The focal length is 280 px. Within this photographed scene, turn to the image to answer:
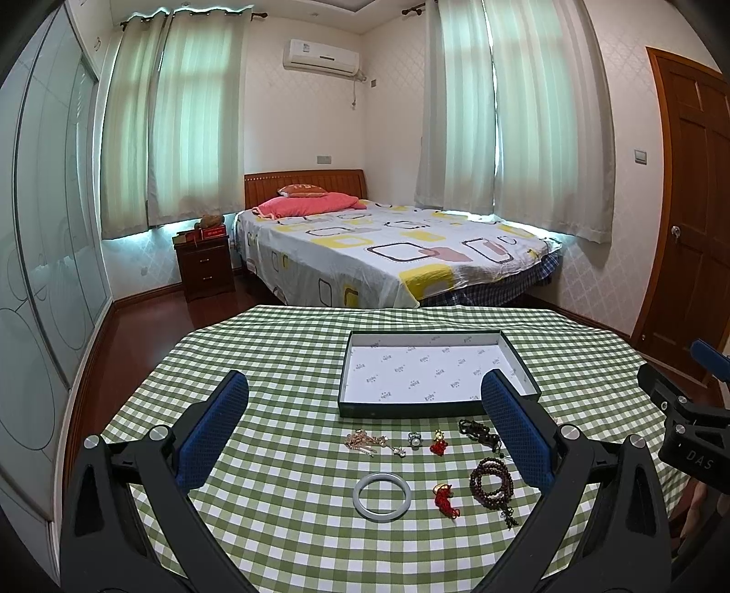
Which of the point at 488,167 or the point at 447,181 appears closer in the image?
the point at 488,167

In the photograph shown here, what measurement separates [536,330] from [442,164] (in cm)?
187.8

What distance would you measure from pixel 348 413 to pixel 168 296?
239.4 centimetres

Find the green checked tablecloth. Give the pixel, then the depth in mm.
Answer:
[283, 365], 520 mm

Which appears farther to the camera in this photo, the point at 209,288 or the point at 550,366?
the point at 209,288

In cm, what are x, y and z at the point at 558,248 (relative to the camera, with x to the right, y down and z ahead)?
(124.9, -29.5, 149.2)

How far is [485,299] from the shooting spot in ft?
3.574

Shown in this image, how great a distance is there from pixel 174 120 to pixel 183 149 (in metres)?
0.297

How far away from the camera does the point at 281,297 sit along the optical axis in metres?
1.559

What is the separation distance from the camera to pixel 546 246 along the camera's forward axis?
1.450m

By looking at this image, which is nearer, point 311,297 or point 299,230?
point 311,297

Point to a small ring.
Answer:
(414,439)

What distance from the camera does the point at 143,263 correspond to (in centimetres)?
189.1

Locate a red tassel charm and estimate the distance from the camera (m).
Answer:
(446, 496), 0.261 m

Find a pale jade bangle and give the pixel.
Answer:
[383,496]

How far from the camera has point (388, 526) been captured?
235mm

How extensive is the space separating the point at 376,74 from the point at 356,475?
134.07 inches

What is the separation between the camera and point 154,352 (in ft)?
4.302

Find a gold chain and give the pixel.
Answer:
(360,441)

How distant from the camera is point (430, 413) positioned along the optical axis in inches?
15.30

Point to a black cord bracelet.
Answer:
(478, 431)

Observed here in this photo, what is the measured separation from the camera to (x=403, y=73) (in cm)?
214.0

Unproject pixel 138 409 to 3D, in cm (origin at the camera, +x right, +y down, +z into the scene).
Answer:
(-41.2, 21.0, 35.5)
